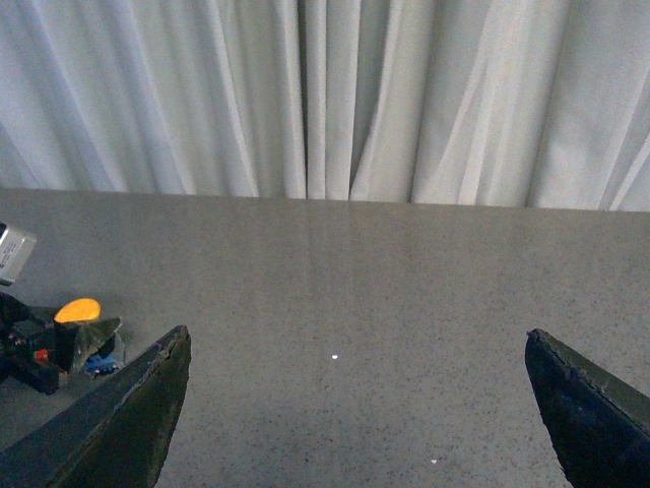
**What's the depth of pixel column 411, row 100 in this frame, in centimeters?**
58.5 centimeters

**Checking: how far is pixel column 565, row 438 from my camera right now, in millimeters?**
84 millimeters

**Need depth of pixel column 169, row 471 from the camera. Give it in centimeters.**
30.1 centimeters

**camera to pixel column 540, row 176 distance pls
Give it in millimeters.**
611 millimeters

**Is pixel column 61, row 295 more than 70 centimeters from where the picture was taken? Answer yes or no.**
no

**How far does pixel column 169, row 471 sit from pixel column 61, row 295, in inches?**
11.7 inches

